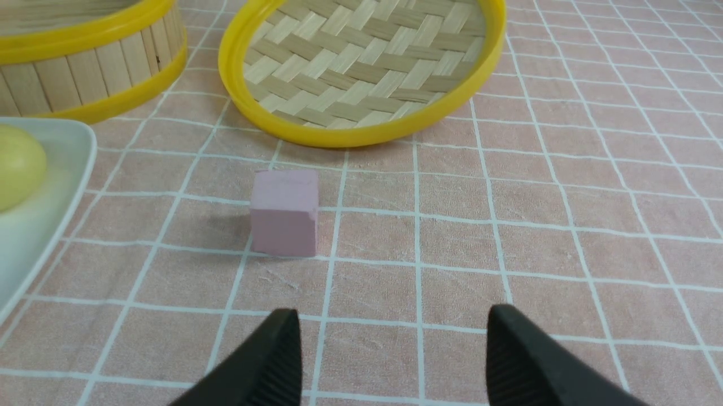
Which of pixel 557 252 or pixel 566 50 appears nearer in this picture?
pixel 557 252

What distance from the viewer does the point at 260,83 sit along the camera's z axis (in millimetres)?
409

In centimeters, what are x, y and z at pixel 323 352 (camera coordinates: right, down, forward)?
(-2.3, 6.7, 24.3)

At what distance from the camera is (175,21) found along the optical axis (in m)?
0.408

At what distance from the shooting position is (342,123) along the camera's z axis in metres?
0.362

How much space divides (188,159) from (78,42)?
4.00 inches

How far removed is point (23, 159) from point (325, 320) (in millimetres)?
188

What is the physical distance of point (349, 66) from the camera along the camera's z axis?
41.6cm

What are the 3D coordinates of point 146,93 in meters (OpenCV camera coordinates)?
(-0.172, -0.090, 0.390)

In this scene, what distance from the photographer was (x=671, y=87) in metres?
0.458

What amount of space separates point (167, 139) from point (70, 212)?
100mm

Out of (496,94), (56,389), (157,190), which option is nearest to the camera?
(56,389)

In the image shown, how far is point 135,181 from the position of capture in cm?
32.3

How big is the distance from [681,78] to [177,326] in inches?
18.73

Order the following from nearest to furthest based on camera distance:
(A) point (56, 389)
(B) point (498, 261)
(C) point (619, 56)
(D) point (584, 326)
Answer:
(A) point (56, 389)
(D) point (584, 326)
(B) point (498, 261)
(C) point (619, 56)

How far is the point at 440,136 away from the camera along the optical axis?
0.381m

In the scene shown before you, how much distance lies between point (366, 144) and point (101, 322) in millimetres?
190

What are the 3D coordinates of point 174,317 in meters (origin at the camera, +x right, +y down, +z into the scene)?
(-0.097, 0.052, 0.253)

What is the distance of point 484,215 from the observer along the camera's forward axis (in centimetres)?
32.0

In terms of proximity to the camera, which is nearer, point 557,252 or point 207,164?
point 557,252

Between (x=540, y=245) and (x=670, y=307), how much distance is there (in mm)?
73

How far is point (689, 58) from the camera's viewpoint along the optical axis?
504mm

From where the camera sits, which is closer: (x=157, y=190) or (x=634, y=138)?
(x=157, y=190)
